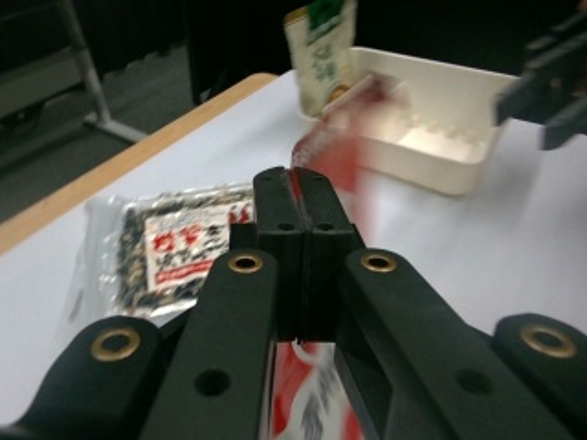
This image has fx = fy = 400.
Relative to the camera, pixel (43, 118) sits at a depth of one hundred ninety-eight centimetres.
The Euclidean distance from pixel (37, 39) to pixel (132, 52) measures sixty-seven centimetres.
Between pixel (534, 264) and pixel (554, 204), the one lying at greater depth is pixel (554, 204).
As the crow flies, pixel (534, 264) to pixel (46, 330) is forty-four centimetres.
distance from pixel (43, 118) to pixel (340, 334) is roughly two hundred thirty-seven centimetres
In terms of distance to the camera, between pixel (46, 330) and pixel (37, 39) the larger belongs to pixel (37, 39).
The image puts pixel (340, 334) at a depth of nine centimetres.
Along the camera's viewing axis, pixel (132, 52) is two hundred forty-two centimetres out.
